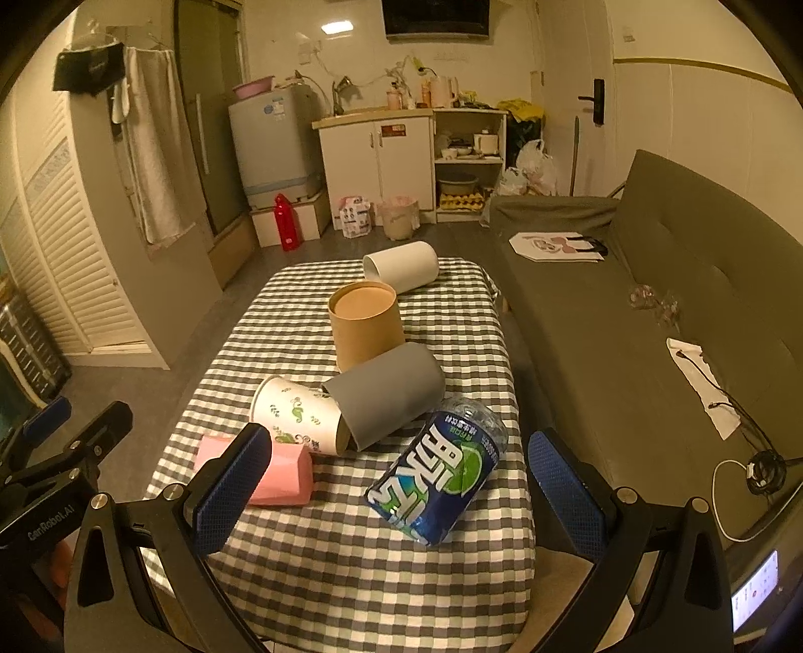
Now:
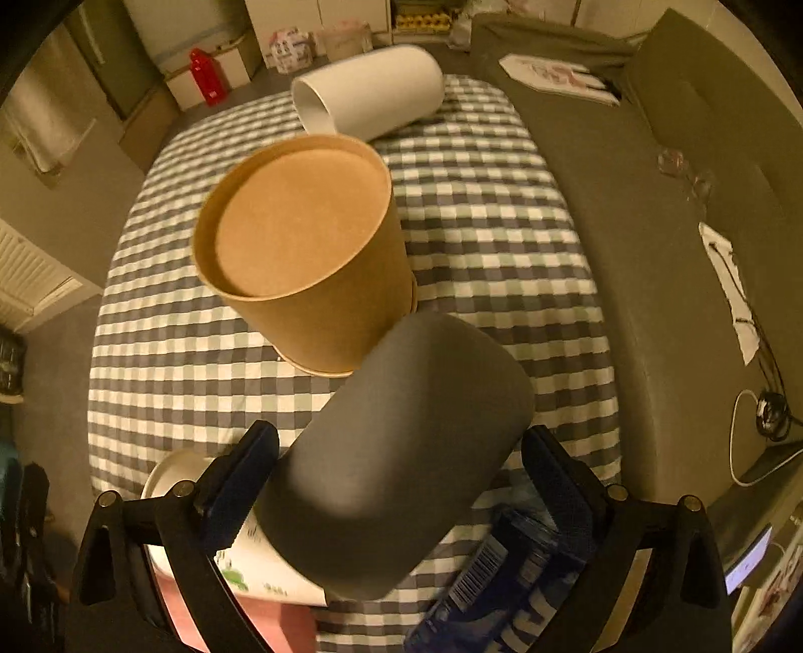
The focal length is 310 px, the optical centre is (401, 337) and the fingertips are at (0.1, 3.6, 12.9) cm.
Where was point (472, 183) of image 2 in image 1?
[446, 315]
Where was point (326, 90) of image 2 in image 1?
[379, 263]
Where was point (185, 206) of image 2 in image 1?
[295, 308]
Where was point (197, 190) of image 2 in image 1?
[302, 302]
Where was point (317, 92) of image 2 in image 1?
[375, 264]
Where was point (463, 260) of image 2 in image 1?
[434, 348]
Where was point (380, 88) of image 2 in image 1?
[404, 265]
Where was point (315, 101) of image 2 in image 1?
[374, 268]
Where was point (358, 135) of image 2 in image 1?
[390, 285]
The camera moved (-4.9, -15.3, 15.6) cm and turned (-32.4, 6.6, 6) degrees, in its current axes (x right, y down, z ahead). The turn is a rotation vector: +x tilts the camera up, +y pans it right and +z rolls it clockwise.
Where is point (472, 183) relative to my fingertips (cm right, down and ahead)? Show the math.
Same point in image 1: (446, 315)
Lens distortion: too large to triangulate
Estimated depth ≈ 19.2 cm
Right of the camera ≈ 4.9 cm
Down from the camera ≈ -10.7 cm
From the fingertips = (right, down, depth) − fingertips = (4.9, -10.7, 19.2) − (0.1, 3.6, 12.9) = (4.8, -14.3, 6.3) cm
Between the fingers? no
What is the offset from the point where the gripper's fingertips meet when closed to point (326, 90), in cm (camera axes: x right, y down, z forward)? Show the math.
Same point in image 1: (379, 263)
Lens distortion: too large to triangulate
Estimated depth ≈ 14.5 cm
Right of the camera ≈ -4.7 cm
Down from the camera ≈ -15.6 cm
From the fingertips = (right, down, depth) − fingertips = (-4.7, -15.6, 14.5) − (0.1, 3.6, 12.9) = (-4.8, -19.2, 1.6) cm
Between the fingers? no
